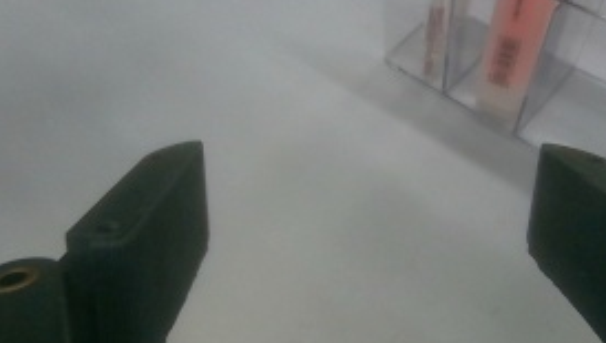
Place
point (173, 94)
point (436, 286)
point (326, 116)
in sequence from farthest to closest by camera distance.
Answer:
point (173, 94) > point (326, 116) > point (436, 286)

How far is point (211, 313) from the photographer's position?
0.695 ft

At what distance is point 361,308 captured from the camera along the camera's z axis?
7.96 inches

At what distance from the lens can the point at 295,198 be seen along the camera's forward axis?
0.763 ft

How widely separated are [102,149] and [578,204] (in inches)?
9.57

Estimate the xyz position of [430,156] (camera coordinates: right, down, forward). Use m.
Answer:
(0.062, -0.008, 0.232)

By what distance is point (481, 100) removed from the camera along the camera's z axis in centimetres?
22.7

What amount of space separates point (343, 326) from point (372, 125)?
0.331ft

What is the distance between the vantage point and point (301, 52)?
0.281 m

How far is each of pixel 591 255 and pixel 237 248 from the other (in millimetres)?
165

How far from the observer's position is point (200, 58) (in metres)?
0.291

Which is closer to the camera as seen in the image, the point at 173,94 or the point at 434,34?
the point at 434,34

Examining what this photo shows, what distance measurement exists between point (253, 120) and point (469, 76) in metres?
0.114

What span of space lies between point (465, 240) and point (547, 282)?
0.036m

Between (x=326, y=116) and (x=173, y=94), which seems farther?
(x=173, y=94)

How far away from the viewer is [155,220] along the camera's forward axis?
60 mm

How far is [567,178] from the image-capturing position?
3.32 inches

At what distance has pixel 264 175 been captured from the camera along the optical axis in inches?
9.53

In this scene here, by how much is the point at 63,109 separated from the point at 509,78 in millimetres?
246

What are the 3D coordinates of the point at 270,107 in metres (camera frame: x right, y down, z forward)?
(-0.017, -0.035, 0.263)

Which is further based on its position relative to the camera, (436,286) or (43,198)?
(43,198)

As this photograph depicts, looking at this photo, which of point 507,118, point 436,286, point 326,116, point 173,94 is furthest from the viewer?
point 173,94

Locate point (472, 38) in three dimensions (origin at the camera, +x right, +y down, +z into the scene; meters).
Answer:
(0.073, -0.057, 0.200)
